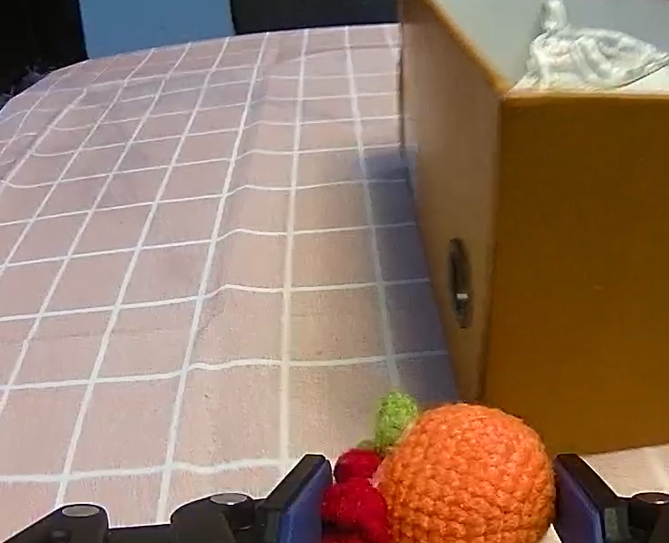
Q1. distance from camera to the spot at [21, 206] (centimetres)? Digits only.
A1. 37.4

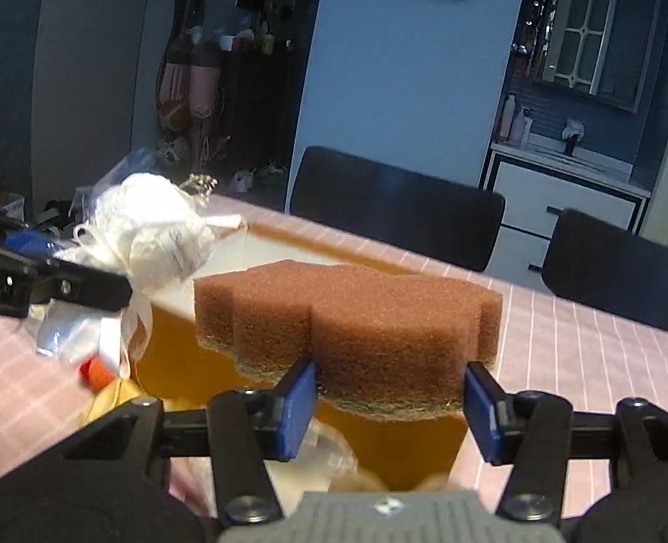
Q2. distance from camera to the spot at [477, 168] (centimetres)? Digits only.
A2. 195.1

